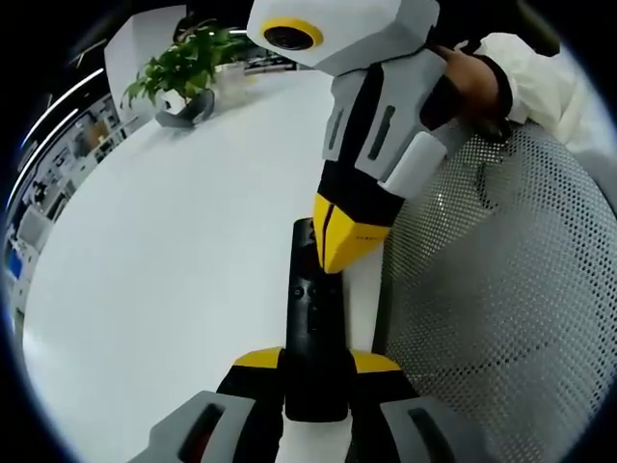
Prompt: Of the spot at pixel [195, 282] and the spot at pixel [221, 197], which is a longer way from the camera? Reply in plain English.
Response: Depth comparison of the spot at pixel [195, 282] and the spot at pixel [221, 197]: the farther is the spot at pixel [221, 197].

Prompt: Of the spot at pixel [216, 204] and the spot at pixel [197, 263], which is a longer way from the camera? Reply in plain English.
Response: Depth comparison of the spot at pixel [216, 204] and the spot at pixel [197, 263]: the farther is the spot at pixel [216, 204].

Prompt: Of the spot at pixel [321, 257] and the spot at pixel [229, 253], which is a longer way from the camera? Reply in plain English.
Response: Depth comparison of the spot at pixel [321, 257] and the spot at pixel [229, 253]: the farther is the spot at pixel [229, 253].

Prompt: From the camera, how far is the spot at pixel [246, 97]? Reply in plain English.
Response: The z-distance from the camera to the spot at pixel [246, 97] is 45.8 centimetres.

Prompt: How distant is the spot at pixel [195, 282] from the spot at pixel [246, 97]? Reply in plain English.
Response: The 3D distance between the spot at pixel [246, 97] and the spot at pixel [195, 282] comes to 57.2 centimetres.

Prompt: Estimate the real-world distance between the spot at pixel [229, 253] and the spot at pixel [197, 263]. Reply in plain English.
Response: distance from the spot at pixel [229, 253] to the spot at pixel [197, 263] is roughly 3.5 centimetres

